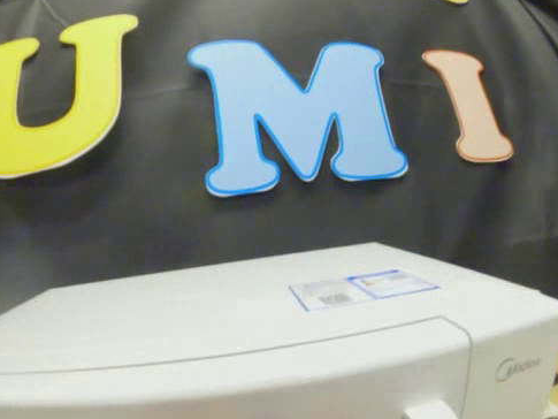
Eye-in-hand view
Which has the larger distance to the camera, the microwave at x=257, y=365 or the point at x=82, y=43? The point at x=82, y=43.
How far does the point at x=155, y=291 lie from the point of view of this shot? 30.5 cm.
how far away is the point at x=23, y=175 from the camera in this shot 48.1 cm.
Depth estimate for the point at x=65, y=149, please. 50.4 cm.
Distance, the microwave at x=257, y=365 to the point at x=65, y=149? 52.2 cm.
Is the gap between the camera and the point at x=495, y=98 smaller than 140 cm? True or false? True.
